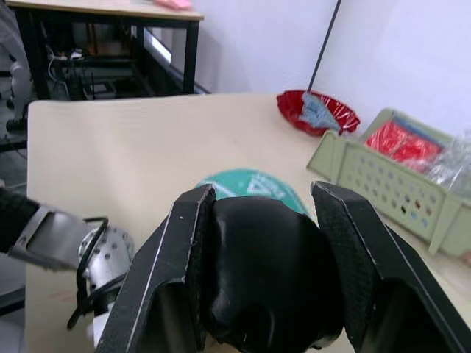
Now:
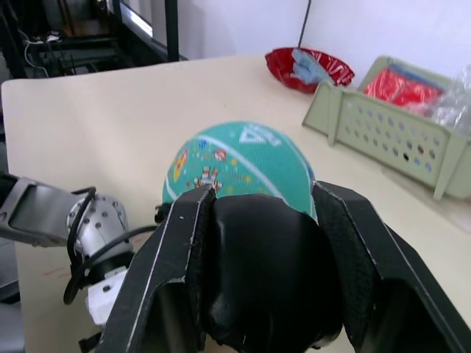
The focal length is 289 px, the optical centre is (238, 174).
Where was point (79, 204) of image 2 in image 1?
[91, 234]
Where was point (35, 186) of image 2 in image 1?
[54, 213]
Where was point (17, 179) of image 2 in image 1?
[38, 205]
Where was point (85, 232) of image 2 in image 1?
[95, 262]
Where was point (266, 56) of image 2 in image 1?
[278, 97]
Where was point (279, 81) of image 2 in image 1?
[288, 121]
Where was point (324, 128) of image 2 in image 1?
[328, 173]
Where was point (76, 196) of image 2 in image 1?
[89, 225]
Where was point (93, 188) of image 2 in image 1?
[106, 219]
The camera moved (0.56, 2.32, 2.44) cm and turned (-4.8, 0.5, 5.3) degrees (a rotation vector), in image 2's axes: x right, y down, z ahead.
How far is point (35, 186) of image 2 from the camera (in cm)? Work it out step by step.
Match in image 1: (54, 213)
Lens distortion: too large to triangulate
Depth by eye ≈ 29.2 cm
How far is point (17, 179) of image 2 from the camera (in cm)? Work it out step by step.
Match in image 1: (38, 205)
Lens distortion: too large to triangulate
Depth by eye ≈ 28.6 cm
